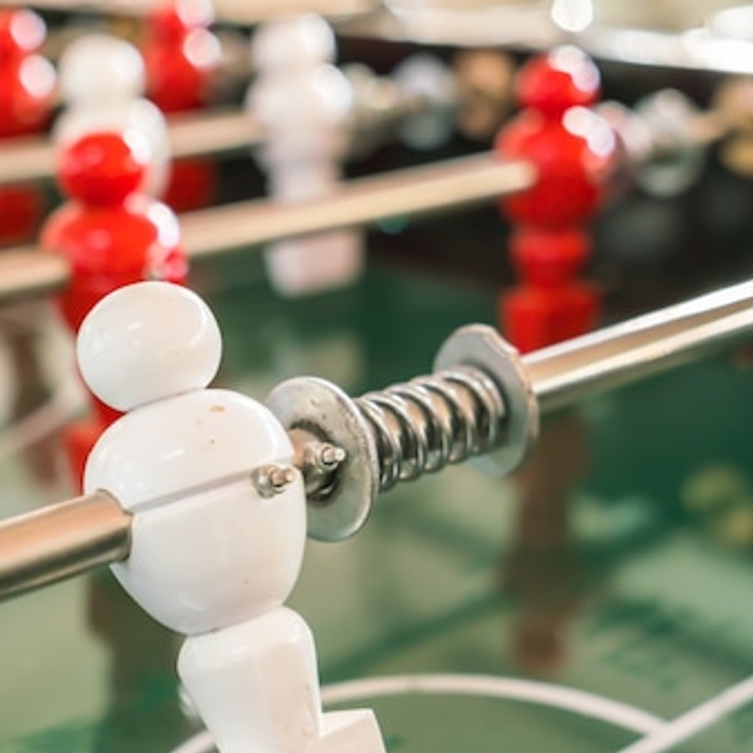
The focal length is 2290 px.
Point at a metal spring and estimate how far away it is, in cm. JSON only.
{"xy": [432, 423], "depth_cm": 47.2}
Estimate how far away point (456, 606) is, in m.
0.62
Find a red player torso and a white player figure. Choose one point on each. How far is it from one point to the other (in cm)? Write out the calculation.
Red player torso: at (112, 251), depth: about 58.0 cm
White player figure: at (231, 604), depth: about 43.6 cm
Gap across the image: about 8.9 cm
Depth gap = 58.0 - 43.6 = 14.4 cm
Straight-line distance = sqrt(gap across the image^2 + depth gap^2) = sqrt(8.9^2 + 14.4^2) = 16.9 cm
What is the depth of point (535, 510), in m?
0.68
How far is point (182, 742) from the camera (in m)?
0.56
